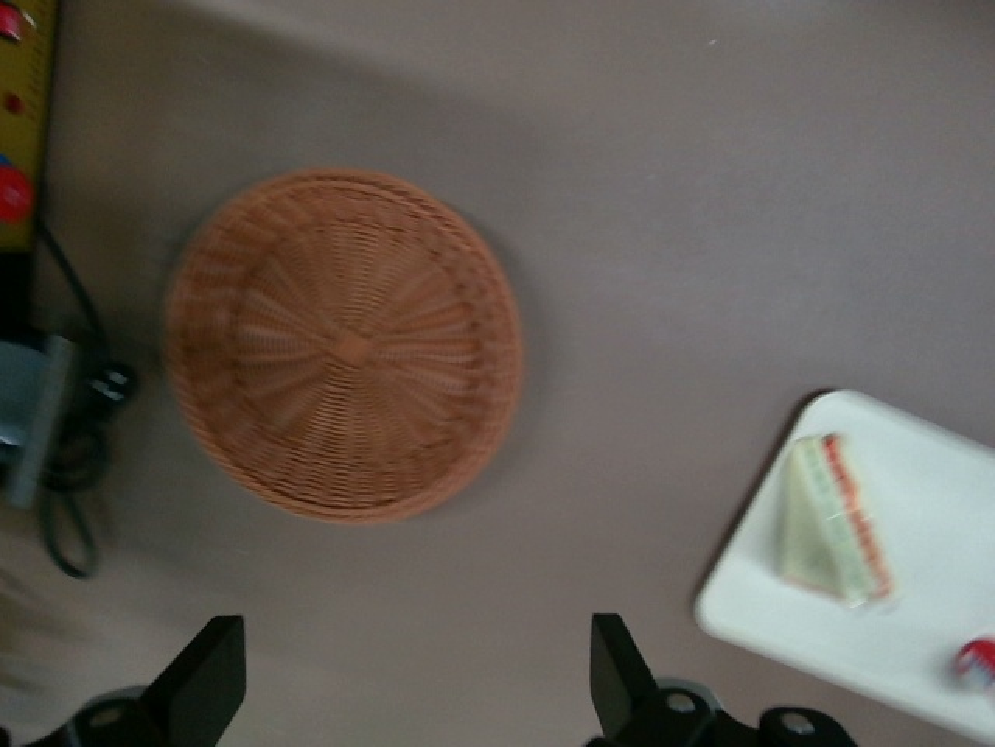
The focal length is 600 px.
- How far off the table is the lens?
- It's 534 mm up.
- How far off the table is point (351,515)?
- Its height is 52 mm.
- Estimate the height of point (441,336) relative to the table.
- It's 21 mm up.
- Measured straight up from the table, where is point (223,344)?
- It's 27 mm up.
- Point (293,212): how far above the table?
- It's 37 mm up.
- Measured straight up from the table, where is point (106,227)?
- Its height is 0 mm.
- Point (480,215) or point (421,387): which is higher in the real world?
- It's point (421,387).
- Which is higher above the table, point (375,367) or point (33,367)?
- It's point (33,367).
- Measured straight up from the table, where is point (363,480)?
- Its height is 35 mm.
